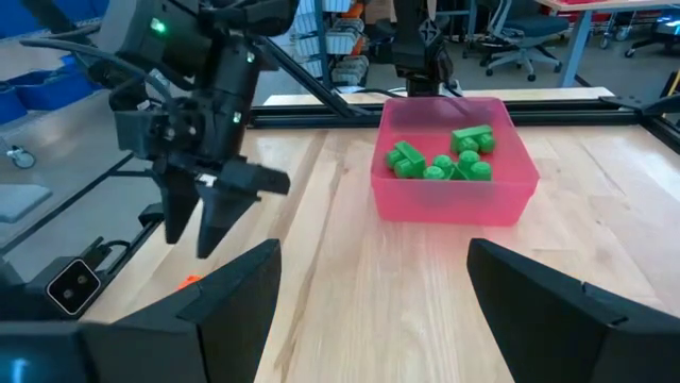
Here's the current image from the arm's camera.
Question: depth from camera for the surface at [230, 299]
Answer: Around 2.7 in.

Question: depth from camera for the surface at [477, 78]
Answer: Around 122.6 in.

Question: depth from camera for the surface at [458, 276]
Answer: Around 13.9 in.

